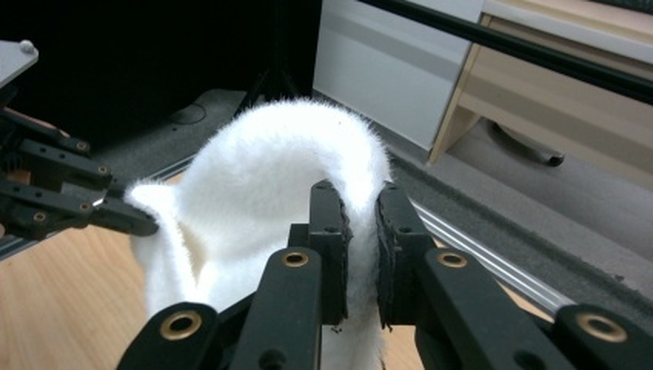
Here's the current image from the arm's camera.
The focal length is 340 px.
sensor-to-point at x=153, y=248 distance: 23cm
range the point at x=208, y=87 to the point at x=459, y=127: 123cm
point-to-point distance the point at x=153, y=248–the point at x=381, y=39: 140cm
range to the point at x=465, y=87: 129cm
